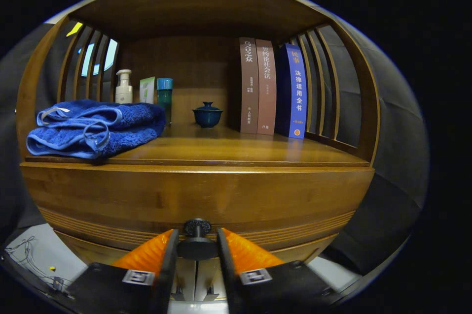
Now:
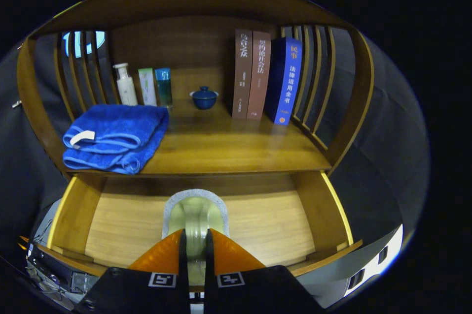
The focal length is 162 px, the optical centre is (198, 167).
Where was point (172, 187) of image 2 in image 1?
hidden
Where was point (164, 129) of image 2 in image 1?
[158, 130]
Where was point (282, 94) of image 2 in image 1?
[293, 103]
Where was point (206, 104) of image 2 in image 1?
[209, 120]
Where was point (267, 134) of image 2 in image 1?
[283, 141]
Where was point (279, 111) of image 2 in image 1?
[292, 122]
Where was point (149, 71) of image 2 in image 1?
[151, 80]
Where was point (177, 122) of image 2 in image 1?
[175, 132]
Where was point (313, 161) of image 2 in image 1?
[344, 158]
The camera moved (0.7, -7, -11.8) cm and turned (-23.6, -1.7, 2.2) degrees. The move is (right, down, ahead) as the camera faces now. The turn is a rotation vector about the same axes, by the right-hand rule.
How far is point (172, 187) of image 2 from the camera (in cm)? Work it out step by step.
Match in image 1: hidden, so can't triangulate
Depth by eye: about 35.5 cm
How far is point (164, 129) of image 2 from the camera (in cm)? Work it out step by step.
Match in image 1: (158, 130)
Lens distortion: too large to triangulate
Depth by eye: about 32.5 cm
